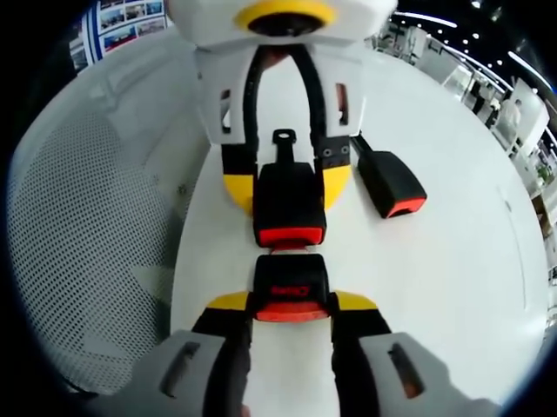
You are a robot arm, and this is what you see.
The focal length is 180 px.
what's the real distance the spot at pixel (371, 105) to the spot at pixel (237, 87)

0.306 m.

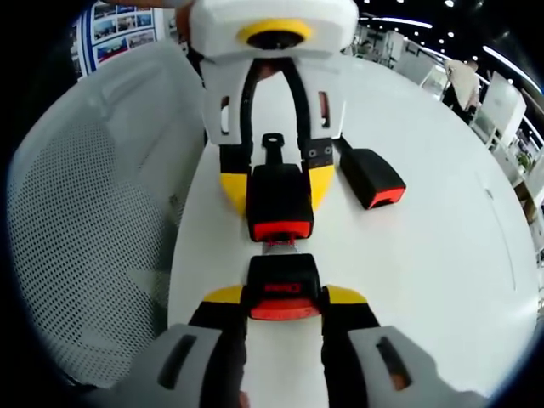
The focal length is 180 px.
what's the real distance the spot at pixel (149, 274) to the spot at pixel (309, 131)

0.192 m.

